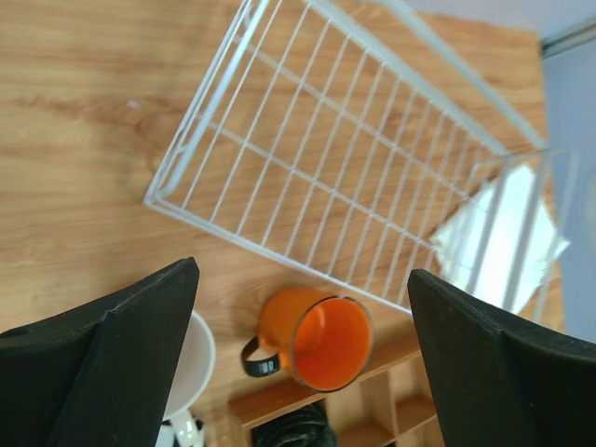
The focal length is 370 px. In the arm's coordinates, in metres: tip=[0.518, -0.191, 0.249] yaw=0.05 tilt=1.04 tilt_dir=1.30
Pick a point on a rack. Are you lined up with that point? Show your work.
Rack: at (327, 159)
Where the gripper would land, going straight down: (192, 261)
Gap right in the picture: about 0.148 m
Gap up in the picture: about 0.121 m
Picture right, in the arm's axes = (cos(yaw), sin(yaw)) = (cos(0.05), sin(0.05)) = (0.999, 0.050)
Picture up, in the arm's axes = (-sin(yaw), cos(yaw)) = (-0.050, 0.999)
Move = gap right * picture right + gap up * picture up = 0.148 * (0.999, 0.050) + 0.121 * (-0.050, 0.999) = (0.142, 0.128) m
New position = tip + move = (0.518, -0.191) + (0.142, 0.128) = (0.660, -0.063) m
Length of the move = sqrt(0.142^2 + 0.128^2) = 0.191 m
Lined up (within 0.02 m)? 0.191 >= 0.02, so no
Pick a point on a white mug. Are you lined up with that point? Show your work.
White mug: at (192, 364)
Where the gripper would land, going straight down: (192, 261)
Gap right in the picture: about -0.008 m
Gap up in the picture: about -0.081 m
Picture right, in the arm's axes = (cos(yaw), sin(yaw)) = (cos(0.05), sin(0.05)) = (0.999, 0.050)
Picture up, in the arm's axes = (-sin(yaw), cos(yaw)) = (-0.050, 0.999)
Move = gap right * picture right + gap up * picture up = -0.008 * (0.999, 0.050) + (-0.081) * (-0.050, 0.999) = (-0.004, -0.081) m
New position = tip + move = (0.518, -0.191) + (-0.004, -0.081) = (0.514, -0.272) m
Length of the move = sqrt((-0.004)^2 + (-0.081)^2) = 0.081 m
Lined up (within 0.02 m)? 0.081 >= 0.02, so no
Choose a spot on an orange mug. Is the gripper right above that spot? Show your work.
Orange mug: at (321, 340)
Where the gripper would land, going straight down: (192, 261)
Gap right in the picture: about 0.142 m
Gap up in the picture: about -0.085 m
Picture right, in the arm's axes = (cos(yaw), sin(yaw)) = (cos(0.05), sin(0.05)) = (0.999, 0.050)
Picture up, in the arm's axes = (-sin(yaw), cos(yaw)) = (-0.050, 0.999)
Move = gap right * picture right + gap up * picture up = 0.142 * (0.999, 0.050) + (-0.085) * (-0.050, 0.999) = (0.146, -0.078) m
New position = tip + move = (0.518, -0.191) + (0.146, -0.078) = (0.664, -0.269) m
Length of the move = sqrt(0.146^2 + (-0.078)^2) = 0.166 m
Lined up (within 0.02 m)? 0.166 >= 0.02, so no
